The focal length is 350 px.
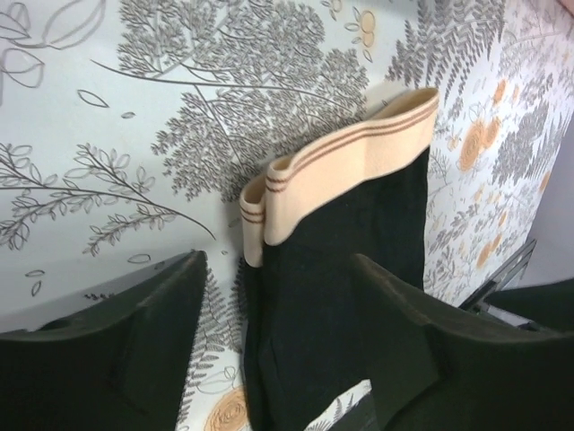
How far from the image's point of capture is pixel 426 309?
86mm

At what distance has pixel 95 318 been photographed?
79 mm

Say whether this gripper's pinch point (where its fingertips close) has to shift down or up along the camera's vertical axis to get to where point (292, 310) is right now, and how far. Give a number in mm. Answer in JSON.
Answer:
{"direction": "down", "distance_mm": 34}

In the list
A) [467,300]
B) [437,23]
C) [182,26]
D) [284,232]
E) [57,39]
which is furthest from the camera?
[467,300]

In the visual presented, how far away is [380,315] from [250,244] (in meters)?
0.067

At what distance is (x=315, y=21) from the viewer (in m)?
0.151

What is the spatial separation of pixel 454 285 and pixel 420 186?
246mm

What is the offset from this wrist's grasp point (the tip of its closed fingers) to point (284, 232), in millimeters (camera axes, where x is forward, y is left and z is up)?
(2, -3, 12)

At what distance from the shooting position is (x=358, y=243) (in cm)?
21.9

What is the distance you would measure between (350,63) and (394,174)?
73 mm

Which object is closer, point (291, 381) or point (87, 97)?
point (87, 97)

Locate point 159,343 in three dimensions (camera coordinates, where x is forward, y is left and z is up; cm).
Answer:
(9.5, 3.3, -3.4)

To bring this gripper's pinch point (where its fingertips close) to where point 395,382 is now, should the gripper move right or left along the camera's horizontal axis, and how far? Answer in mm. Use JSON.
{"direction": "right", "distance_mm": 31}

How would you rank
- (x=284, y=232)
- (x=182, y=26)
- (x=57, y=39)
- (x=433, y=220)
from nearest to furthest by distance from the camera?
(x=57, y=39) → (x=182, y=26) → (x=284, y=232) → (x=433, y=220)

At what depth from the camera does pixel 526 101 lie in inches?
14.61

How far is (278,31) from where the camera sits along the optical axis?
5.54 inches

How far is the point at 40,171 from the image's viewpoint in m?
0.103

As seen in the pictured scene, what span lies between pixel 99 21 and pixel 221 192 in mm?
73

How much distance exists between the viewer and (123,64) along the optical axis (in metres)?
0.108

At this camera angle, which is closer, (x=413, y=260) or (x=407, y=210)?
(x=407, y=210)

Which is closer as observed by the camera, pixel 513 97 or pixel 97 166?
pixel 97 166

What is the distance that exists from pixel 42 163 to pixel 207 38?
6.8 cm

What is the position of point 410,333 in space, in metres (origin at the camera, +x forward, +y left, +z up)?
(0.080, -0.030, -0.026)

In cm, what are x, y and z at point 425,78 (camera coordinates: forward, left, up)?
(22.5, -9.4, 9.0)

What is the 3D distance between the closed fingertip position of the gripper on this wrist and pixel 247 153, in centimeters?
4.7

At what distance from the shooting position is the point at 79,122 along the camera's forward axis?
0.105m

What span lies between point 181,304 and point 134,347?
1.42 inches
